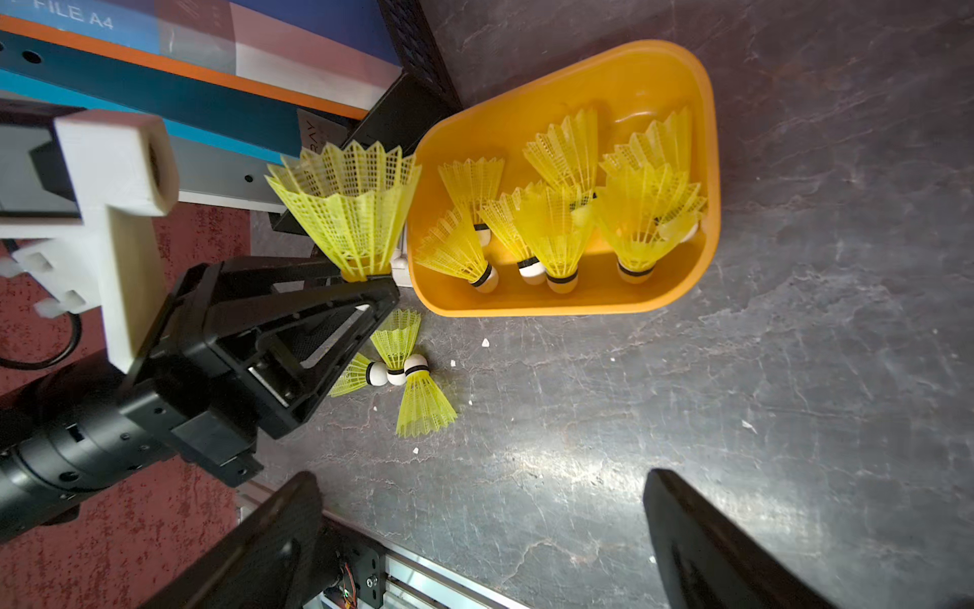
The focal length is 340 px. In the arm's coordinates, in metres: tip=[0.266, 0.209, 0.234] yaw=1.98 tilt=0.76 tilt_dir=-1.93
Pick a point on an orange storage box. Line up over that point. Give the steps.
Orange storage box: at (644, 79)
Where the gripper would land: (636, 373)
Error right in the image ~ 0.014 m
Error up in the image ~ 0.199 m
Image right, in the arm's axes = (cos(yaw), sin(yaw)) = (cos(1.98), sin(1.98)) = (-0.398, 0.917)
Image up, in the arm's axes = (-sin(yaw), cos(yaw)) = (-0.917, -0.398)
Move = error right * image right + error up * image up = 0.014 * (-0.398, 0.917) + 0.199 * (-0.917, -0.398) = (-0.188, -0.066) m
Goal = tip + move = (0.266, 0.209) + (-0.188, -0.066) = (0.078, 0.143) m
Length of the move = sqrt((-0.188)**2 + (-0.066)**2) = 0.199 m
Lined up to begin with (within 0.02 m)? 0.199 >= 0.02, so no
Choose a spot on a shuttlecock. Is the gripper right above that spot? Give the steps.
Shuttlecock: at (350, 214)
Where the gripper would land: (636, 373)
Error right in the image ~ -0.074 m
Error up in the image ~ 0.085 m
Image right, in the arm's axes = (cos(yaw), sin(yaw)) = (cos(1.98), sin(1.98)) = (-0.398, 0.917)
Image up, in the arm's axes = (-sin(yaw), cos(yaw)) = (-0.917, -0.398)
Move = error right * image right + error up * image up = -0.074 * (-0.398, 0.917) + 0.085 * (-0.917, -0.398) = (-0.048, -0.102) m
Goal = tip + move = (0.266, 0.209) + (-0.048, -0.102) = (0.218, 0.107) m
Length of the move = sqrt((-0.048)**2 + (-0.102)**2) = 0.113 m
Lined up (within 0.02 m)? 0.113 >= 0.02, so no
